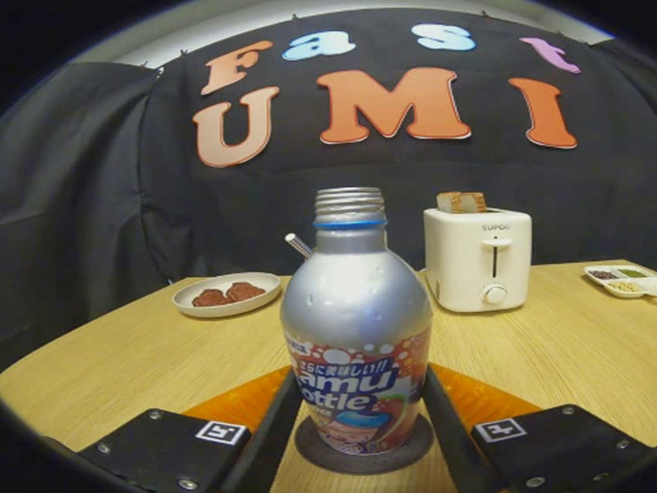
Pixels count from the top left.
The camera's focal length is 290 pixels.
From the camera's view, to catch the silver bottle @ x=355, y=315 before it topples sideways into the white toaster @ x=476, y=242, put the support on its right or left side?
right
Counting pixel columns from the left edge, does the white toaster @ x=476, y=242 come before the middle column?
no
A shout from the camera bounces off each object. Which of the white toaster @ x=476, y=242 or the silver bottle @ x=355, y=315 sends its echo back slower?
the white toaster
